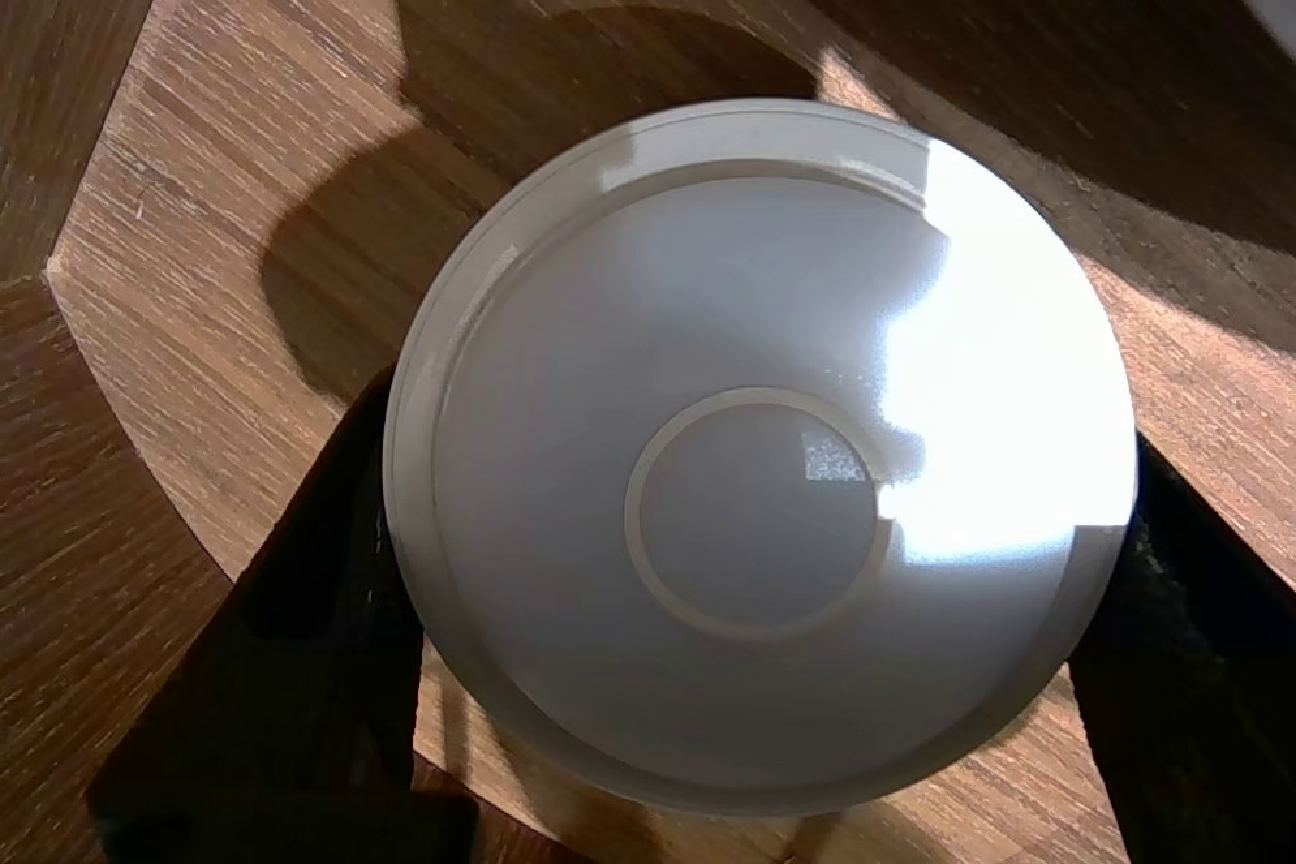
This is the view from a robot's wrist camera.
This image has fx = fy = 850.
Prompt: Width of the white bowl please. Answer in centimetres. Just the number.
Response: 6.8

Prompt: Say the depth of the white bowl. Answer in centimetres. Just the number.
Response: 7.2

